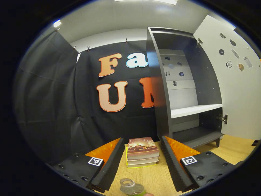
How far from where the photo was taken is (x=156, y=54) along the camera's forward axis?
35.5 centimetres

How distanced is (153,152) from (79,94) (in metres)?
0.878

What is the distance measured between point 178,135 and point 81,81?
3.469ft

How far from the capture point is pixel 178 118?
539 mm

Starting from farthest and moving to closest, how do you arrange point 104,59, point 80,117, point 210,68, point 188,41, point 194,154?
1. point 104,59
2. point 80,117
3. point 188,41
4. point 210,68
5. point 194,154

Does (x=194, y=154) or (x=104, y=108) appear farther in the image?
(x=104, y=108)

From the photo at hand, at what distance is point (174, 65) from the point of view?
24.60 inches

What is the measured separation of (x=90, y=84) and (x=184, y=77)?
0.927 meters

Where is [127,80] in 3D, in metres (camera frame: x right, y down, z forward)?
(-0.035, -0.196, 0.817)

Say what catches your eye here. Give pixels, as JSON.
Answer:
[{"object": "bottle", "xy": [131, 187]}]

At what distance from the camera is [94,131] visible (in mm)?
819

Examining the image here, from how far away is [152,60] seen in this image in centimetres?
48.9

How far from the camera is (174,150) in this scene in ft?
0.278

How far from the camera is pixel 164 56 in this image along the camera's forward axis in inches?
25.67

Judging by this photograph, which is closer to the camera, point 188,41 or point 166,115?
point 166,115

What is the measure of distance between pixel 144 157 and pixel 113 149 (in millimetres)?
380

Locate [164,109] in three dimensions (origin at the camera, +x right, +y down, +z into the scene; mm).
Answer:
(146, 58, 356)

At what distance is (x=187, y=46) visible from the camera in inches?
20.43
